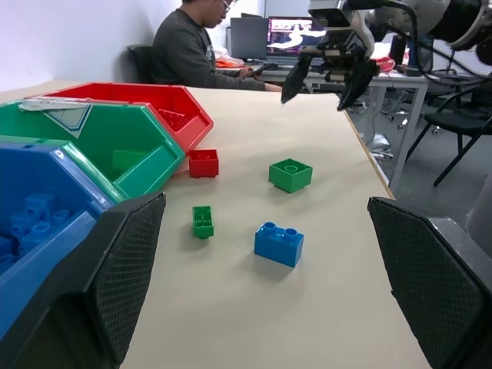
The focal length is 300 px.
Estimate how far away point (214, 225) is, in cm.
26.1
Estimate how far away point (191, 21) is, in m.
1.251
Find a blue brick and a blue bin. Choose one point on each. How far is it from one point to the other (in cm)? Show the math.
Blue brick: at (277, 244), depth ≈ 21.8 cm
Blue bin: at (51, 205), depth ≈ 19.0 cm
Offset across the image ≈ 14.9 cm
Depth offset = 21.8 − 19.0 = 2.8 cm
Straight-line distance = √(offset across the image² + depth offset²) = √(14.9² + 2.8²) = 15.2 cm
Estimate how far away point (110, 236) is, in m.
0.066
